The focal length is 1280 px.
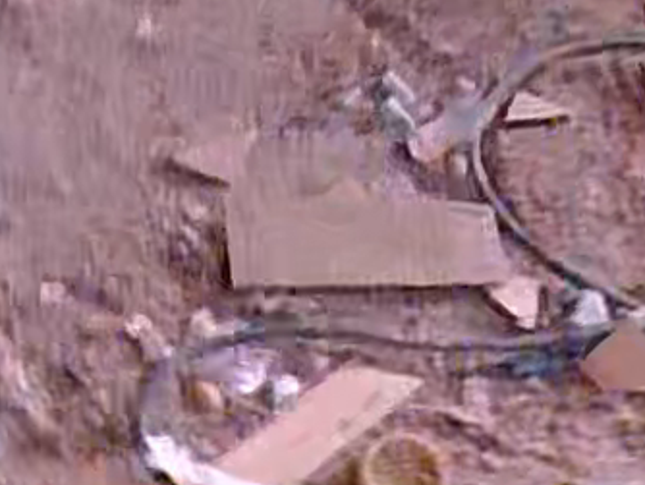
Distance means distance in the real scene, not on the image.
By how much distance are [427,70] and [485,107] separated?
0.042 metres

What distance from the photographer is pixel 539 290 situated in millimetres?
688

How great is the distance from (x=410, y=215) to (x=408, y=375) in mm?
116

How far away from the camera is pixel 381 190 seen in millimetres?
731

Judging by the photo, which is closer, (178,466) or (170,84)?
(178,466)

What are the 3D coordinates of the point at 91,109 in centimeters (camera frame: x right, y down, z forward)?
(-13.0, -7.5, 72.6)

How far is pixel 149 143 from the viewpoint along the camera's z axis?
720 mm

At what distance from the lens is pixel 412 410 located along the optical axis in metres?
0.627

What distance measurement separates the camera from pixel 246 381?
0.626 m

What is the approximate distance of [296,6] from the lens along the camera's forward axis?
30.43 inches

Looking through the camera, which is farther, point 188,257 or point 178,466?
point 188,257

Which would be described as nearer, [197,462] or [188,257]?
[197,462]

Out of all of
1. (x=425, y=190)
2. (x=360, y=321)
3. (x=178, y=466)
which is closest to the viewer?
(x=178, y=466)

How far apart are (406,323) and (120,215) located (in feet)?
0.547

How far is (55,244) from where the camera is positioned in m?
0.677

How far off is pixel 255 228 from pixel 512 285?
0.141 meters

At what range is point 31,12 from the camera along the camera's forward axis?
0.770 metres

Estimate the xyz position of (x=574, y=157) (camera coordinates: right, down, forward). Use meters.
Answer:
(0.147, -0.049, 0.755)

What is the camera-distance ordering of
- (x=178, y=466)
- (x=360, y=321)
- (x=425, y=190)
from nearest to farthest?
(x=178, y=466)
(x=360, y=321)
(x=425, y=190)

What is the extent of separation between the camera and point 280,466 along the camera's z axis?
1.949 ft

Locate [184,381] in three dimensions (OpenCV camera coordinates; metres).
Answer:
(-0.068, 0.069, 0.625)

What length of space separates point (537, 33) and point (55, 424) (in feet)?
1.252

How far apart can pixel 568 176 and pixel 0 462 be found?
14.18 inches
